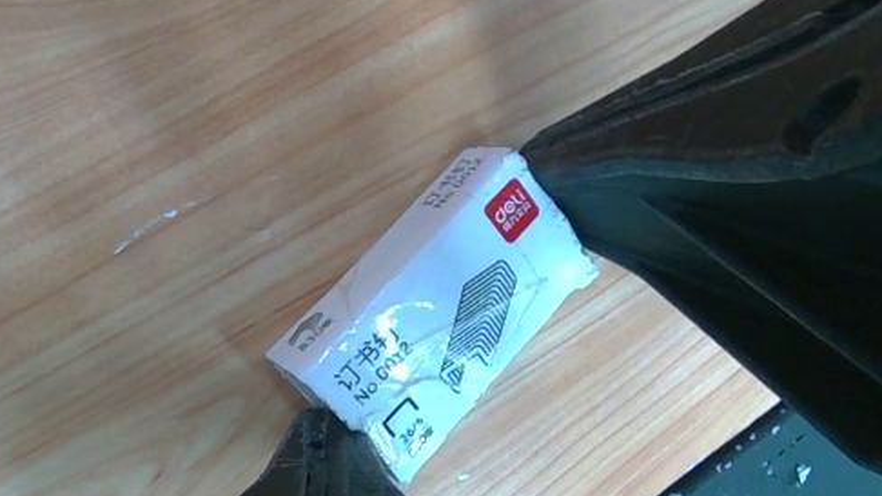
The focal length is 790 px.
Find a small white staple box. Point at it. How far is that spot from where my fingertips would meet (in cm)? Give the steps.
Where the fingertips would meet: pixel (324, 426), depth ≈ 14.9 cm
Small white staple box: pixel (432, 313), depth ≈ 13.4 cm
Ahead = object depth - fingertip depth = 13.4 - 14.9 = -1.5 cm
Right of the fingertips ≈ 1.9 cm
Down from the fingertips ≈ -2.1 cm
Distance = sqrt(ahead^2 + right^2 + down^2) = sqrt((-1.5)^2 + 1.9^2 + (-2.1)^2) = 3.2 cm
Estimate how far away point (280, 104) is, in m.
0.14
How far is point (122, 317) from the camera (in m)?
0.14
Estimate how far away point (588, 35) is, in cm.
15.5
